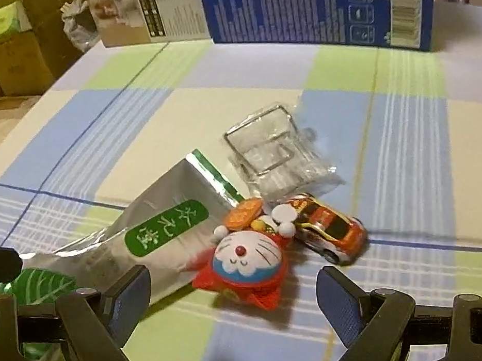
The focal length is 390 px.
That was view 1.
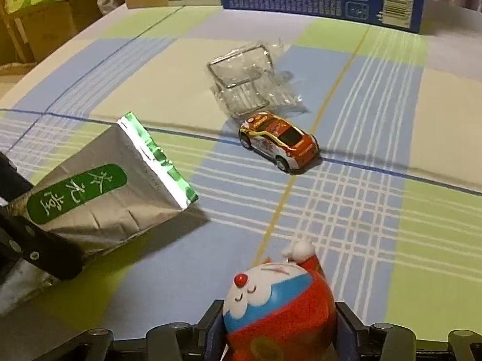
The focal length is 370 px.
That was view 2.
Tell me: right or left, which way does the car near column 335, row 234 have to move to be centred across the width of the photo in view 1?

Left.

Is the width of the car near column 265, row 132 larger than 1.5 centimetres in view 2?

Yep.

